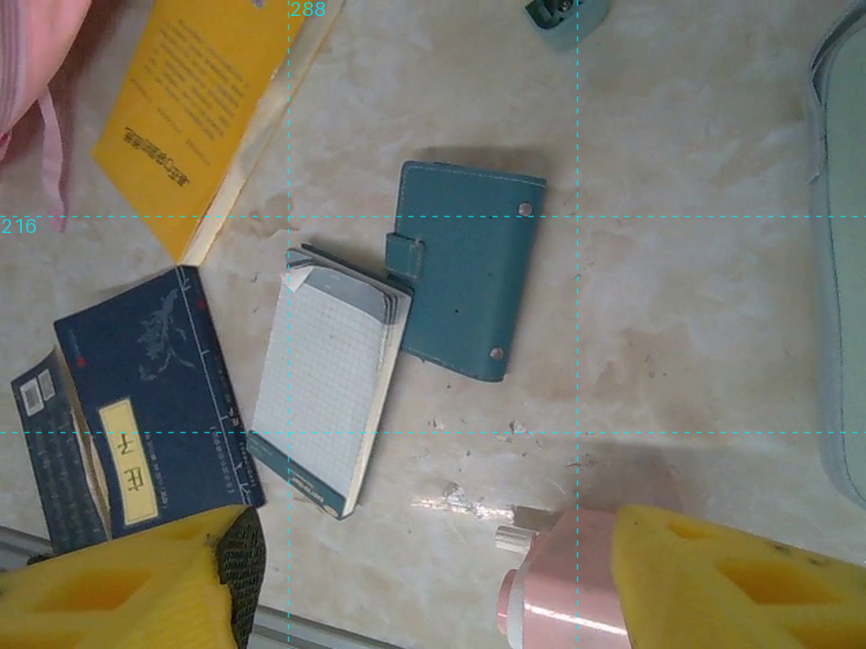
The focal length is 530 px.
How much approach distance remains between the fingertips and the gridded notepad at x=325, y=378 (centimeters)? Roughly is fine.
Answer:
About 21 centimetres.
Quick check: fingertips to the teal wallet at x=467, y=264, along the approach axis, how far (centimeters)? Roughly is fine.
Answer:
About 19 centimetres.
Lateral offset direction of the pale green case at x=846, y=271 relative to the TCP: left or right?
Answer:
Right.
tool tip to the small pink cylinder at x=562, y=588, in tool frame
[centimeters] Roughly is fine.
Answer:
5 centimetres right / 10 centimetres down / 7 centimetres forward.
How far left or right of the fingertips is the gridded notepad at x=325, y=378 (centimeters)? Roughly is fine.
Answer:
7 centimetres left.
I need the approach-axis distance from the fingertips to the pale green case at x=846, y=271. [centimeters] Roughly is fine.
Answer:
About 11 centimetres.
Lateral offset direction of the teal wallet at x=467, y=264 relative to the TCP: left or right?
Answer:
Right.
